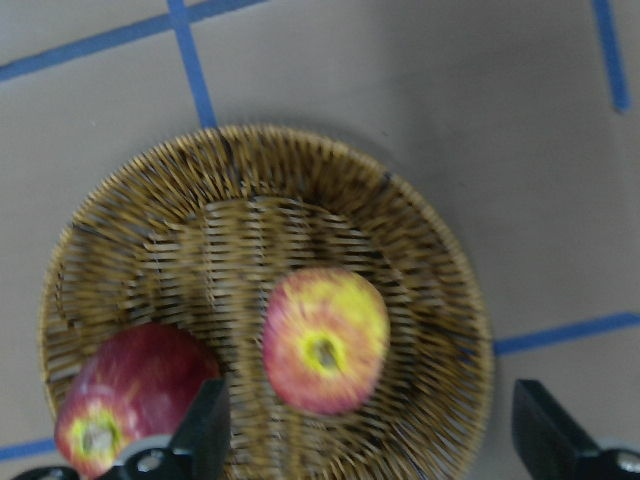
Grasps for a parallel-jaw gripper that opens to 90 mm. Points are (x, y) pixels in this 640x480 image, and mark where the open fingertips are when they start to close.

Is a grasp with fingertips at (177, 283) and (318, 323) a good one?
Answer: No

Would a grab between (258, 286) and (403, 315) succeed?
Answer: Yes

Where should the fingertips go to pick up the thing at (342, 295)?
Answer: [[251, 312], [399, 345]]

